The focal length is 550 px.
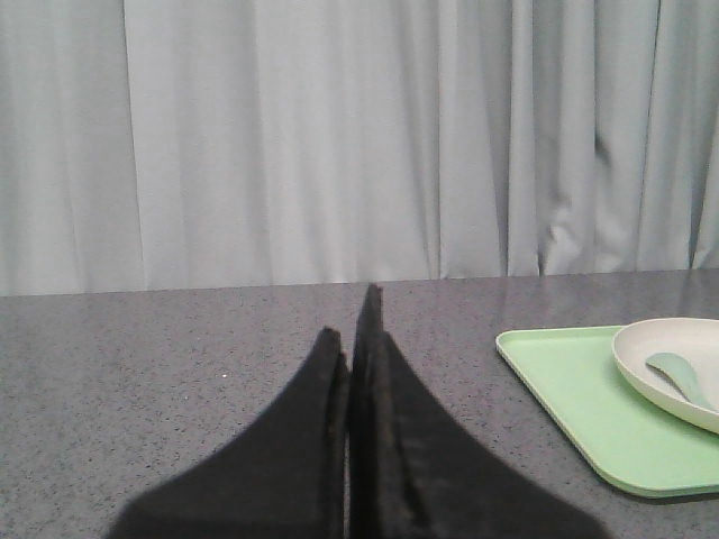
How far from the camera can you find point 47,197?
77.4 cm

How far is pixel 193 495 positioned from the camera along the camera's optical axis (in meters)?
0.06

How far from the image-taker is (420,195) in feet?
2.76

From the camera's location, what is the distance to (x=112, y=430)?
0.48m

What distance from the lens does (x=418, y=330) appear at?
2.240 feet

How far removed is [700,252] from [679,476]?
639mm

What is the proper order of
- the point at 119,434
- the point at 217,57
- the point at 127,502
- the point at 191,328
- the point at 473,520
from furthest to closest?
1. the point at 217,57
2. the point at 191,328
3. the point at 119,434
4. the point at 127,502
5. the point at 473,520

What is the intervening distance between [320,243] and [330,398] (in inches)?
29.54

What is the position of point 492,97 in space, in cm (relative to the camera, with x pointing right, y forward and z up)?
(19.5, 81.6, 21.8)

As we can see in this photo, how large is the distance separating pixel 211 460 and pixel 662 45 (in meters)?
0.94

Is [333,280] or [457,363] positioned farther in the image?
[333,280]

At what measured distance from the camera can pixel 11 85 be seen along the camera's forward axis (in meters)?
0.73

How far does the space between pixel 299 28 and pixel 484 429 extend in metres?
0.57

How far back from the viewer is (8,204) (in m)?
0.77

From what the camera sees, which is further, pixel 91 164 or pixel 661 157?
pixel 661 157

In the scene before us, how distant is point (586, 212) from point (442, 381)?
461mm

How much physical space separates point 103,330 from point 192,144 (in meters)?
0.28

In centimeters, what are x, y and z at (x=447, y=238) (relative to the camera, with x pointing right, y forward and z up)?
(13.6, 85.6, 0.9)

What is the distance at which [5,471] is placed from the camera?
0.42m

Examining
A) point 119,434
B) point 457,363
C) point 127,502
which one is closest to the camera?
point 127,502

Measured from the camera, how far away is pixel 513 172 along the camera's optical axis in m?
0.84

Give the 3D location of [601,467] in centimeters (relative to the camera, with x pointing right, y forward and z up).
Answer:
(17.7, 40.8, -16.4)

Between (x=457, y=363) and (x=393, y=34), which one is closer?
(x=457, y=363)
